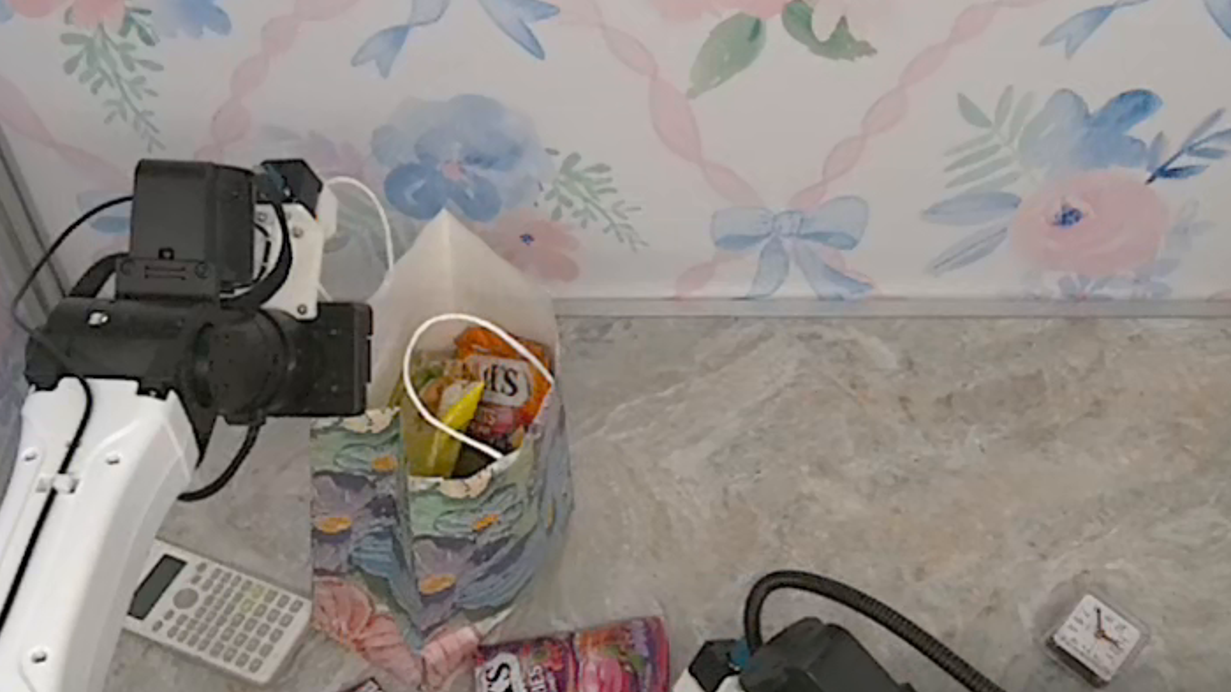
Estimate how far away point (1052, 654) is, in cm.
99.1
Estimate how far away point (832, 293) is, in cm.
127.1
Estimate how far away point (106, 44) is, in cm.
105.6
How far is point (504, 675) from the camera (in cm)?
96.1
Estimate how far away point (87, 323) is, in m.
0.588
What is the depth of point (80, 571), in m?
0.505
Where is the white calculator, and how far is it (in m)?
(243, 624), 1.001 m
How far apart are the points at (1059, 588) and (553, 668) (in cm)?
41.1
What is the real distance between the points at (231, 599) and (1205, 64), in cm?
88.7
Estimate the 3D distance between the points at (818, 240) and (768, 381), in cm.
14.3
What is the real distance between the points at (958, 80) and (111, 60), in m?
0.691
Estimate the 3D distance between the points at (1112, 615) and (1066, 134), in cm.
41.5
